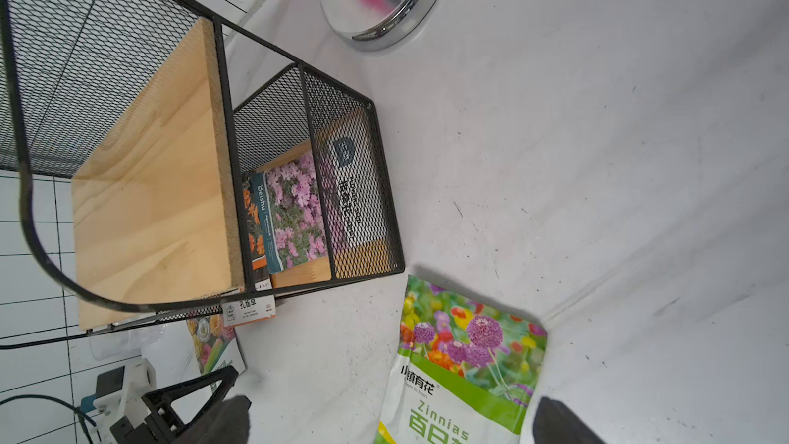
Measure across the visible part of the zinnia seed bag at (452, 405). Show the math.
True size ≈ 11.6 cm
Edge pixels: (387, 388), (521, 424)
Apparent size = sqrt((521 - 387)^2 + (424 - 388)^2) = 139 px
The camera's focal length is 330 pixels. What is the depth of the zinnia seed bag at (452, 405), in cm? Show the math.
Distance from the camera = focal length * true size / apparent size = 330 * 11.6 / 139 = 27.5 cm
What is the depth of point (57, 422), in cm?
59.5
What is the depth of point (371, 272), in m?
0.277
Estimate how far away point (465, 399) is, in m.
0.268
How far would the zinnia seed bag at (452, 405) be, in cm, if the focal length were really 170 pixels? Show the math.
Distance from the camera = focal length * true size / apparent size = 170 * 11.6 / 139 = 14.2 cm
